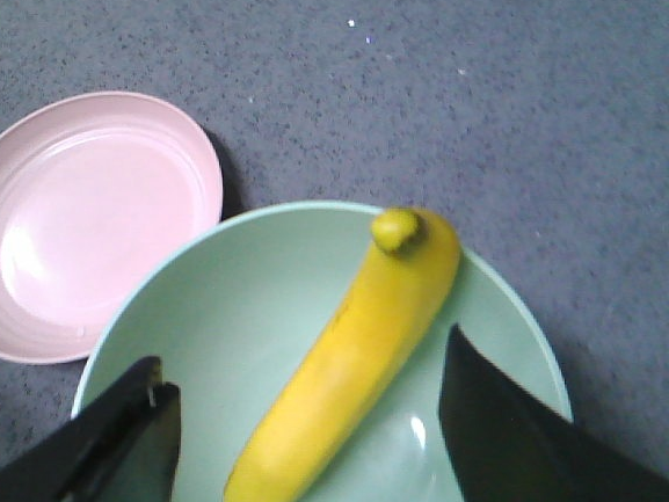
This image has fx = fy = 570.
**Question:** Where does the bowl at [103, 181] sit laterally compared with the fingertips?
**Answer:** 13.9 cm left

**Question:** Depth of the bowl at [103, 181] from the viewer?
**Answer:** About 40.3 cm

